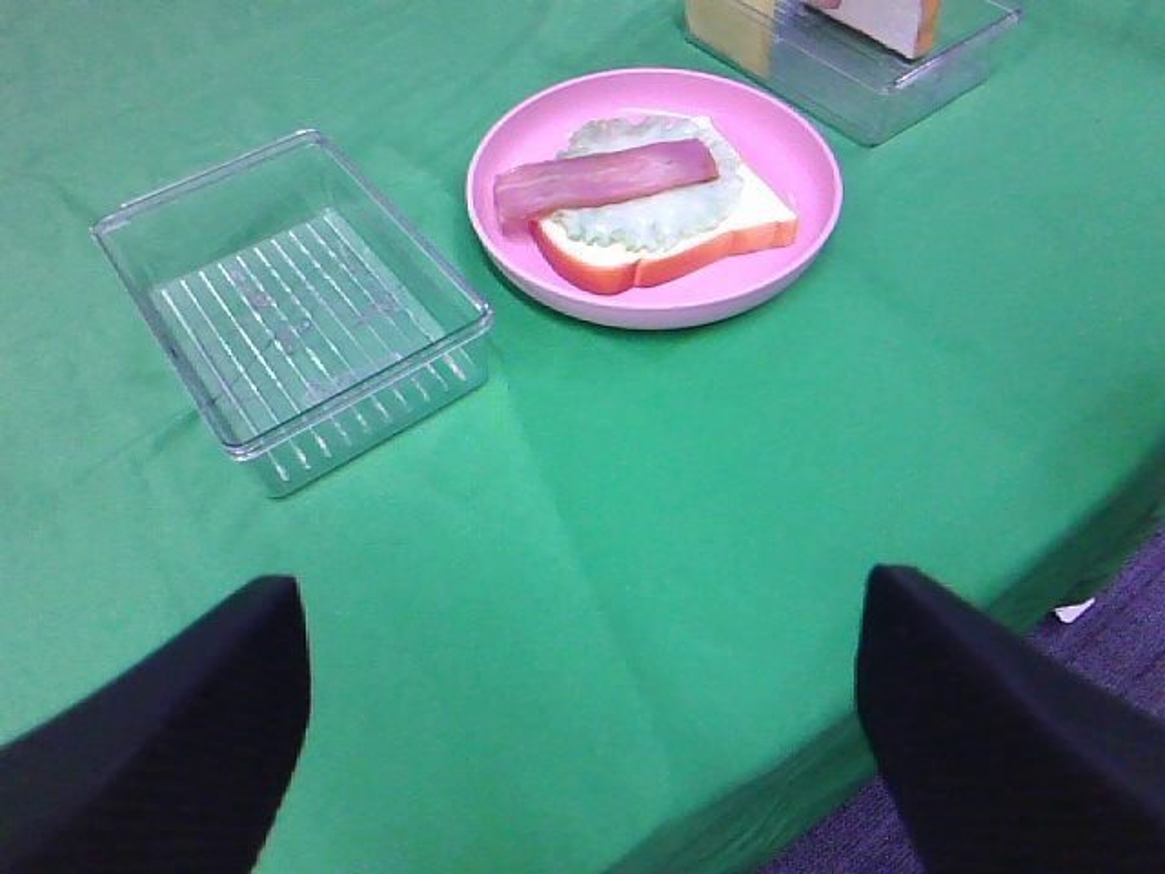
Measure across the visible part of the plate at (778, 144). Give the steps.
Real size ≈ 20.8 cm
Edge pixels: (466, 198), (841, 198)
Apparent size = 841 - 466 = 375 px
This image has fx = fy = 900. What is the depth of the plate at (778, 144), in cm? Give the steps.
Depth = focal length × real size / apparent size = 900 × 20.8 / 375 = 49.9 cm
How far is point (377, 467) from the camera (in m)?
0.432
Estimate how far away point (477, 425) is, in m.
0.445
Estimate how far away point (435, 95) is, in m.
0.623
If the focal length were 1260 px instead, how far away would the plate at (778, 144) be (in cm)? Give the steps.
Depth = focal length × real size / apparent size = 1260 × 20.8 / 375 = 69.9 cm
